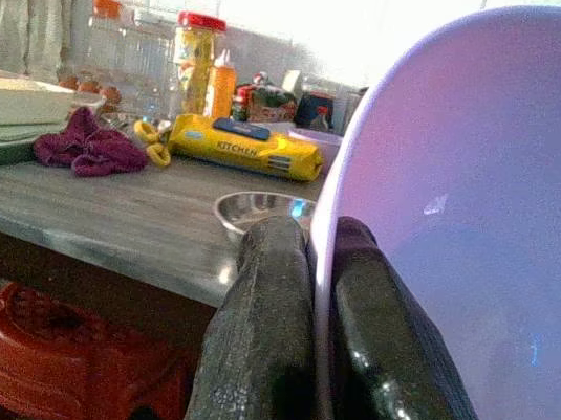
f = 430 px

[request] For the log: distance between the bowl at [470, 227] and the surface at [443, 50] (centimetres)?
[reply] 6.7 cm
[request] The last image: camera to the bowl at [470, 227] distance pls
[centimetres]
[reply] 13.9 cm
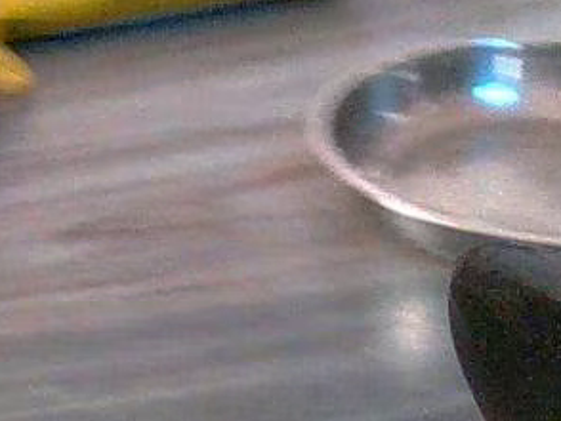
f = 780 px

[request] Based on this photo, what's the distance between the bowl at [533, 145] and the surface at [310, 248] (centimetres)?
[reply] 9.2 cm
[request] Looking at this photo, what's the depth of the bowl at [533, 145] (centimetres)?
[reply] 28.9 cm
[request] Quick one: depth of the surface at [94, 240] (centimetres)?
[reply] 26.8 cm
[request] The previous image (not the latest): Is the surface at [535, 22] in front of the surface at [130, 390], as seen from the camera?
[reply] yes
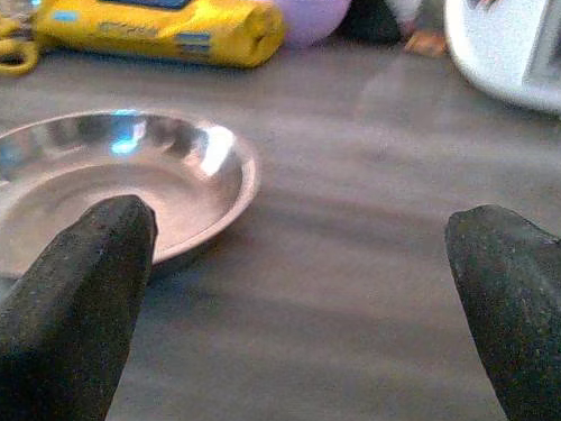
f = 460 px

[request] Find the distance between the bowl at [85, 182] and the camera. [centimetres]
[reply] 24.8 cm
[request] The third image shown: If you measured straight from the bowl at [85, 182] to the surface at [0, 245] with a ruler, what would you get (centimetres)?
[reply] 6.0 cm
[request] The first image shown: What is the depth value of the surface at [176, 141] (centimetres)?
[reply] 63.0 cm
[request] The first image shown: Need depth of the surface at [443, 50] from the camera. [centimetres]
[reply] 9.2 cm
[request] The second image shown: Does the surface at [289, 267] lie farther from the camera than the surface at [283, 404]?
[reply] yes
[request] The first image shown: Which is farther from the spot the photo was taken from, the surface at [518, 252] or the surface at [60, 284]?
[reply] the surface at [60, 284]
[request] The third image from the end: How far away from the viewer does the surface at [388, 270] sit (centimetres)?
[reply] 7.1 cm
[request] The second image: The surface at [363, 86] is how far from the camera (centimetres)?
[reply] 29.8 cm
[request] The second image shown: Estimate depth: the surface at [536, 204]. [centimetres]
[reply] 26.1 cm
